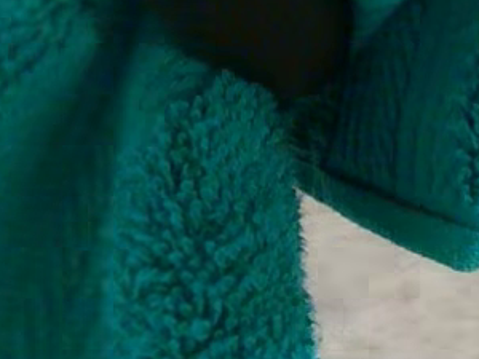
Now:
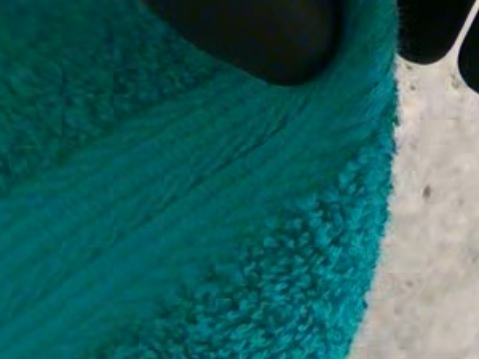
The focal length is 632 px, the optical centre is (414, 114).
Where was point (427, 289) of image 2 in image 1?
out of view
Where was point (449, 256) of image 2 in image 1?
out of view
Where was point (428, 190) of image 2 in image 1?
out of view
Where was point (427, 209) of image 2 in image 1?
out of view
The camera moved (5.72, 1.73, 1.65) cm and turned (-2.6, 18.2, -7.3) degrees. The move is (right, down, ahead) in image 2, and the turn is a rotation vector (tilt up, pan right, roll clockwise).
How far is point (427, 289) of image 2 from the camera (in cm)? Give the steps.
In image 1: out of view, so can't triangulate
Depth ≈ 56.6 cm
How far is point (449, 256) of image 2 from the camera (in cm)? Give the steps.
In image 1: out of view, so can't triangulate
Depth ≈ 58.0 cm
